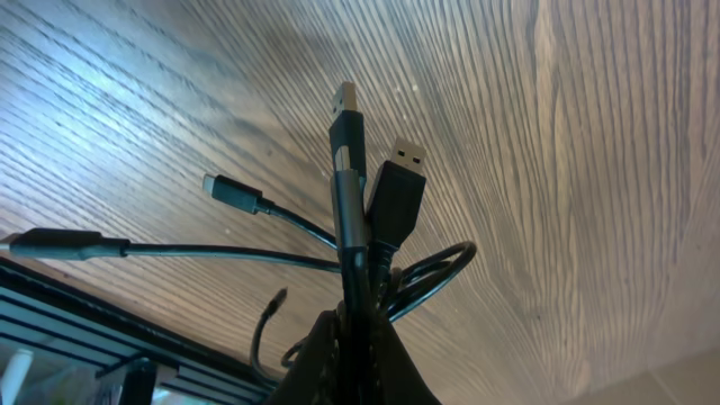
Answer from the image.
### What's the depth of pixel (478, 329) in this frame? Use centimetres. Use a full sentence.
Relative to the camera, pixel (478, 329) sits at a depth of 45.9 centimetres.

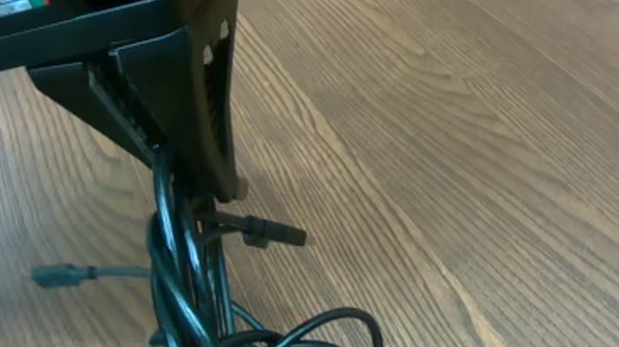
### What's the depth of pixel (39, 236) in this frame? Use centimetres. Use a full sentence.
Relative to the camera, pixel (39, 236) sits at a depth of 38.4 centimetres.

